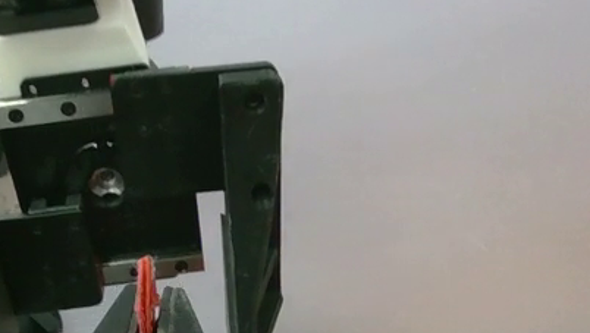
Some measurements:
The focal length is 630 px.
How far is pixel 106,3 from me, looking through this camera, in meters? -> 0.212
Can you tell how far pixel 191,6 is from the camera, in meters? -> 0.638
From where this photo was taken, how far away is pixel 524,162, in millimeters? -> 687
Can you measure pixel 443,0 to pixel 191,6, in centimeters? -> 24.0
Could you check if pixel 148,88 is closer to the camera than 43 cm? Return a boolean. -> True
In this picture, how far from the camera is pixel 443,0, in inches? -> 25.1
